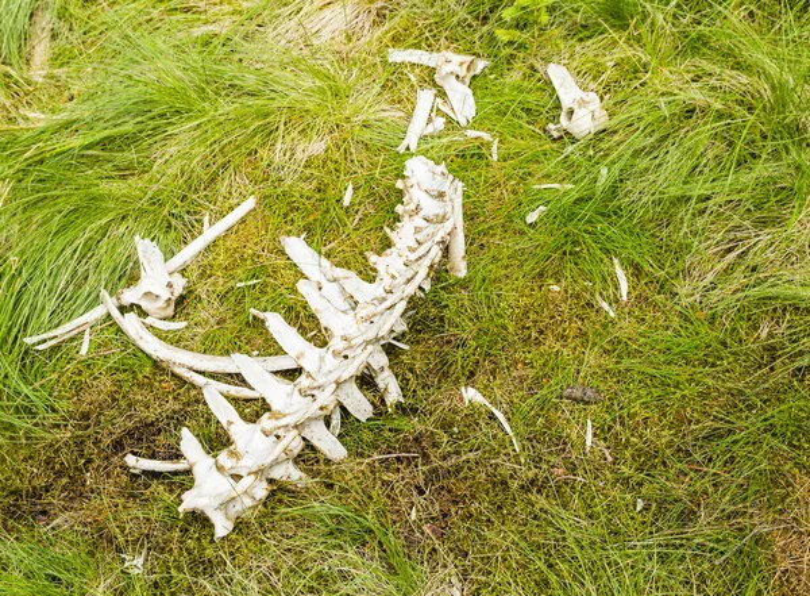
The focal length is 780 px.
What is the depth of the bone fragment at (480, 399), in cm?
241.4
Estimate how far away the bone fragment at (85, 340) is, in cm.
253.5
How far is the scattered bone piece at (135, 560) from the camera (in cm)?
227.7
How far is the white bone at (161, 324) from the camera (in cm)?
254.1
